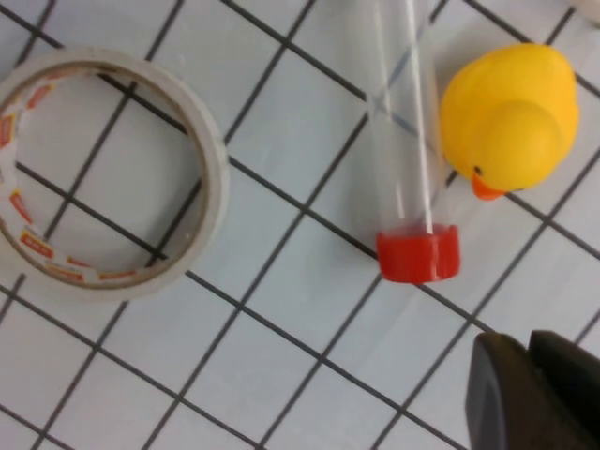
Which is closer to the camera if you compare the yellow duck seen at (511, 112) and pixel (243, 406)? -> I'd say the yellow duck seen at (511, 112).
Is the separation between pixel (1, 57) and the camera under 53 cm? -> Yes
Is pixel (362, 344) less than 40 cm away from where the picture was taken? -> Yes
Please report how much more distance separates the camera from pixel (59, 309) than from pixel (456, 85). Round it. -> Around 4 cm, I think.
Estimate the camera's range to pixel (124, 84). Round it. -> I'd estimate 21 cm.
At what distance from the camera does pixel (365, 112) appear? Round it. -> Somewhere near 21 cm.
